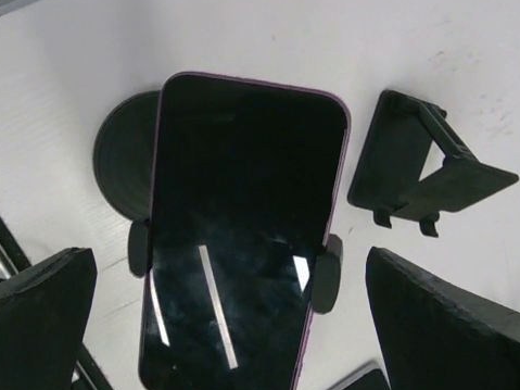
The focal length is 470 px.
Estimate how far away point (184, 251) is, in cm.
19.3
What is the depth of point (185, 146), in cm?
18.1
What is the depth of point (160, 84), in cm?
38.2
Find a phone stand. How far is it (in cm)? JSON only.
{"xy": [381, 177], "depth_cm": 46.0}
